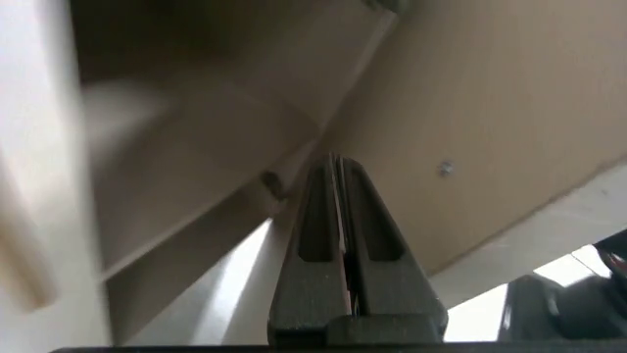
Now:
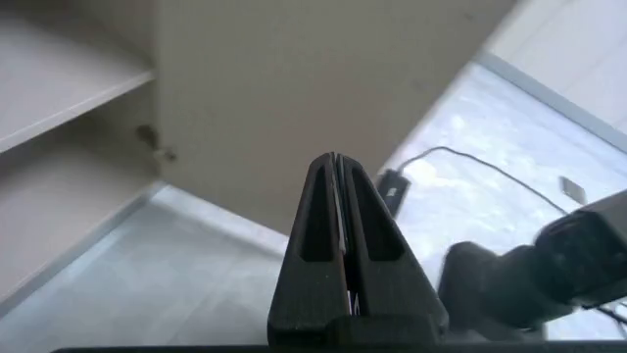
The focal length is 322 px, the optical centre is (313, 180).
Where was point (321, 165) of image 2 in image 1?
on the gripper
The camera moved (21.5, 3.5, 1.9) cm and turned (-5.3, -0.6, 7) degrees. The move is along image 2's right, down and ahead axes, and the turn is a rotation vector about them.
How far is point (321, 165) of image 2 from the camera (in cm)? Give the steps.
Match in image 1: it moves with the camera, so can't triangulate
Depth: about 12.2 cm
